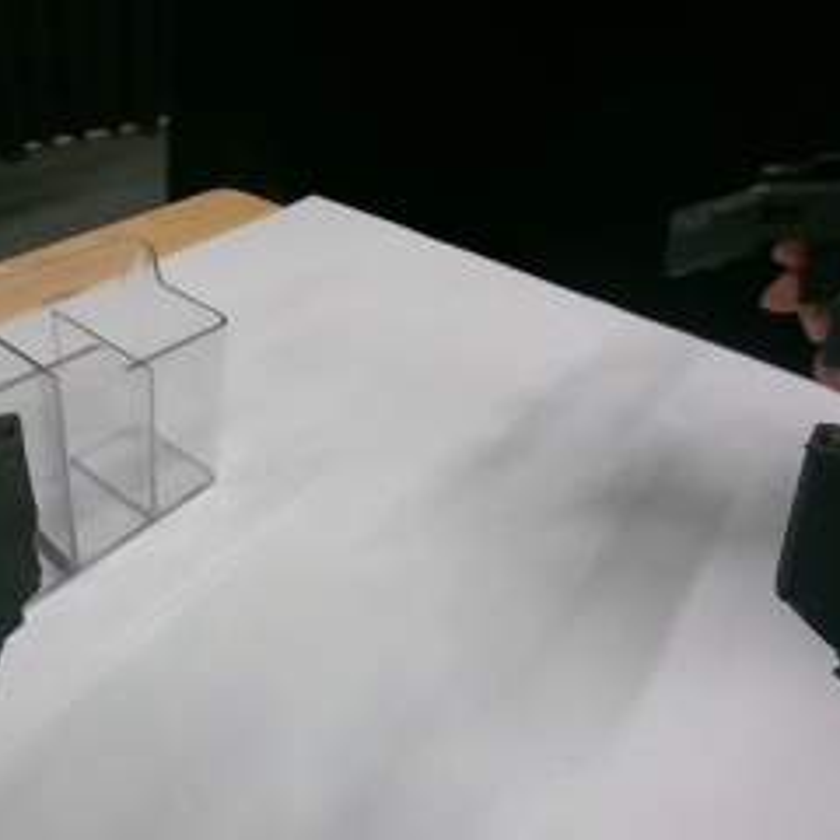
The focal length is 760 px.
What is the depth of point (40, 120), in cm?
227.3
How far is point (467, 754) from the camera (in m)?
0.26
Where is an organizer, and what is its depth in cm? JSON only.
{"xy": [117, 418], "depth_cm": 27.9}
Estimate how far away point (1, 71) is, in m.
2.08
